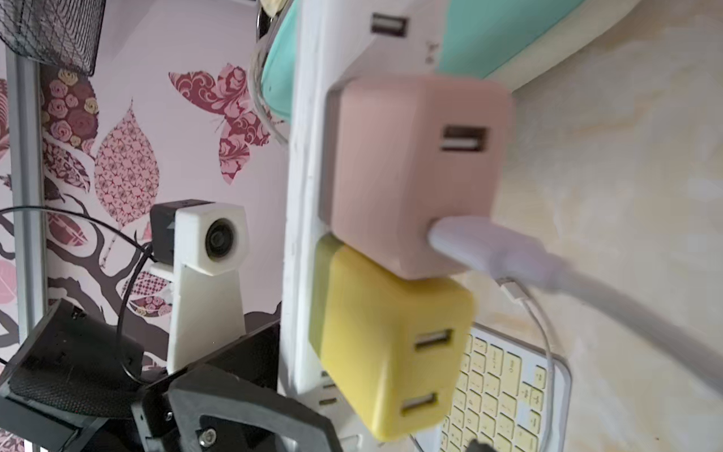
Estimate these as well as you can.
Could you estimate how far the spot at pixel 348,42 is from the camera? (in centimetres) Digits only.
11
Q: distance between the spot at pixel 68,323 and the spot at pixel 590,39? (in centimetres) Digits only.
37
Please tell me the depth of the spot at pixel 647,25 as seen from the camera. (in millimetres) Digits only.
266
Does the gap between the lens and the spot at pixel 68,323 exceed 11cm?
Yes.
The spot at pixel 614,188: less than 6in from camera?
No.
